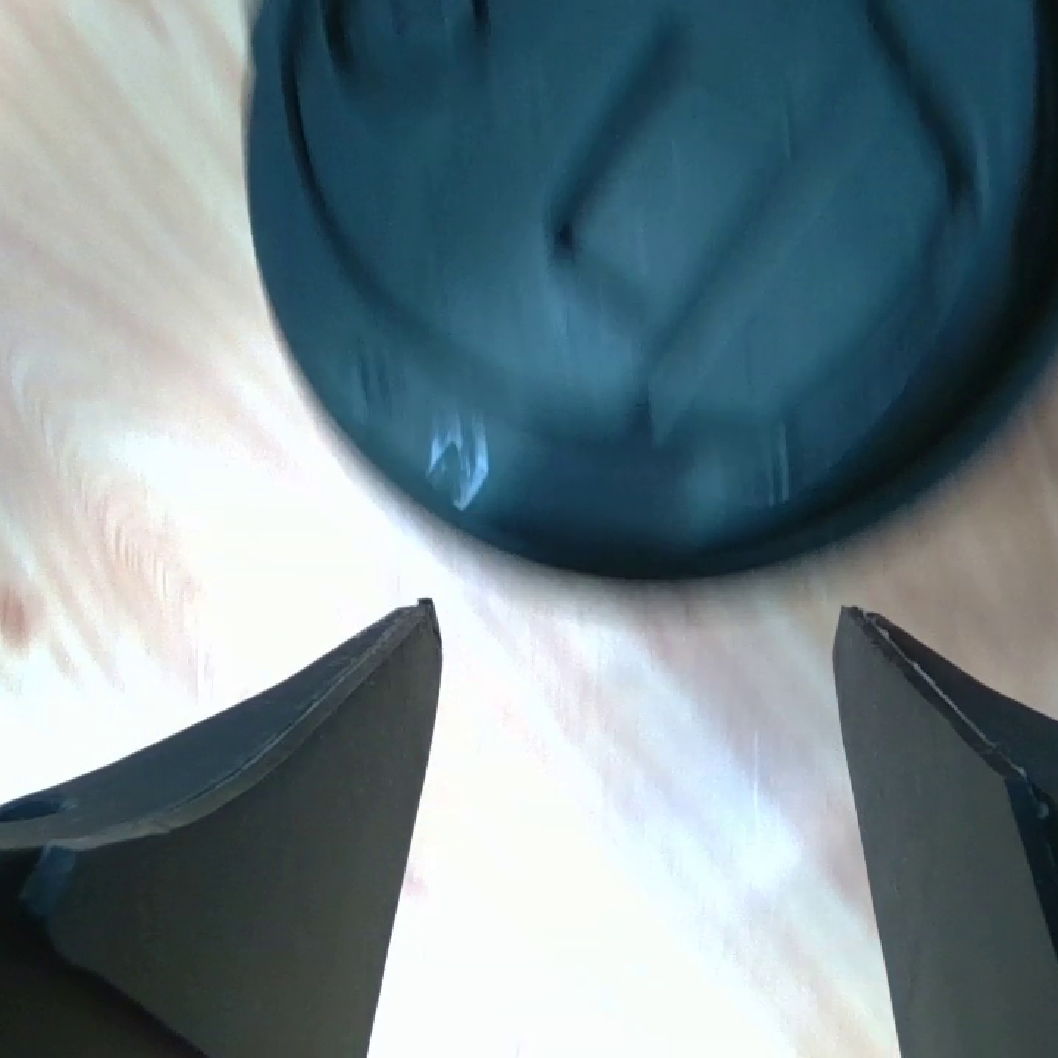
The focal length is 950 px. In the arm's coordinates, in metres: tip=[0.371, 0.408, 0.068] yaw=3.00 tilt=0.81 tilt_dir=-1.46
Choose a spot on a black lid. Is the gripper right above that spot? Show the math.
Black lid: pixel (678, 265)
Spot straight below the gripper: (693, 585)
Error right in the picture ≈ 0.022 m
Error up in the picture ≈ 0.047 m
Picture right, in the arm's axes = (cos(yaw), sin(yaw)) = (cos(3.00), sin(3.00)) = (-0.990, 0.141)
Picture up, in the arm's axes = (-sin(yaw), cos(yaw)) = (-0.141, -0.990)
Move = error right * picture right + error up * picture up = 0.022 * (-0.990, 0.141) + 0.047 * (-0.141, -0.990) = (-0.028, -0.043) m
Goal = tip + move = (0.371, 0.408) + (-0.028, -0.043) = (0.343, 0.365) m
Distance to move = sqrt((-0.028)^2 + (-0.043)^2) = 0.051 m
Lined up (within 0.02 m)? 0.051 >= 0.02, so no
